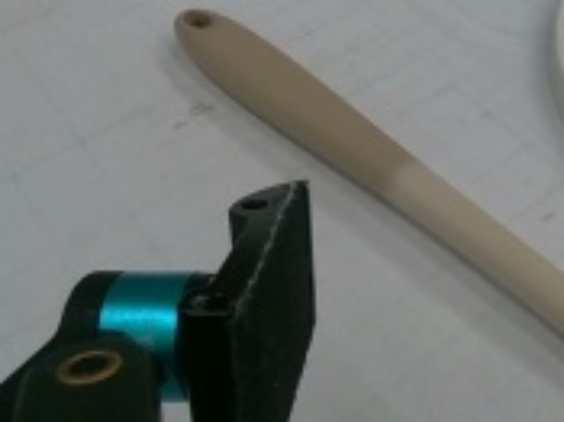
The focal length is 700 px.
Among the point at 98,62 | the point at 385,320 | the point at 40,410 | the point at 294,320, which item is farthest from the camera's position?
the point at 98,62

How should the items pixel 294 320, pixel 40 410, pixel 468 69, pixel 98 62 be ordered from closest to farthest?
1. pixel 40 410
2. pixel 294 320
3. pixel 468 69
4. pixel 98 62

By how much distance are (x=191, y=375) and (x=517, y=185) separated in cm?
17.1

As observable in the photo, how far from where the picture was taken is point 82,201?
9.19 inches

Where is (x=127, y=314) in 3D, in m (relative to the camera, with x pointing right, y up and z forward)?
(-0.016, -0.011, 0.080)

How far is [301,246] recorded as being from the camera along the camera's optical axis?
102mm

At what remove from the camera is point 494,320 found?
0.19 metres

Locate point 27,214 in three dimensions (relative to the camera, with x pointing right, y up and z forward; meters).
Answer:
(-0.077, -0.001, 0.234)

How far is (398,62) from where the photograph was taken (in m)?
0.26

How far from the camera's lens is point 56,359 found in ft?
0.24

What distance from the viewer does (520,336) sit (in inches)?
7.35

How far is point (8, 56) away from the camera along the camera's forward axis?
0.940 ft

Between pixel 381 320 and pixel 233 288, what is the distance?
0.13 meters

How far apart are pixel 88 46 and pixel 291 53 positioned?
0.256 ft

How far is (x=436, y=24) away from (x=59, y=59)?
0.475 ft

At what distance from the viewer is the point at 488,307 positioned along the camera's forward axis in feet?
0.64

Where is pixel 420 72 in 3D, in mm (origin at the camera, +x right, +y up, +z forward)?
(52, 52, 256)

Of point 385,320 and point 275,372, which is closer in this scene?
point 275,372

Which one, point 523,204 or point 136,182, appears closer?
point 523,204

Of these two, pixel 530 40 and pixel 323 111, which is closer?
pixel 323 111

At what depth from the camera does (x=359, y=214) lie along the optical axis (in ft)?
0.72

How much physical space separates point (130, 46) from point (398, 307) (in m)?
0.15

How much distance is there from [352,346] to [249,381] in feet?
0.40
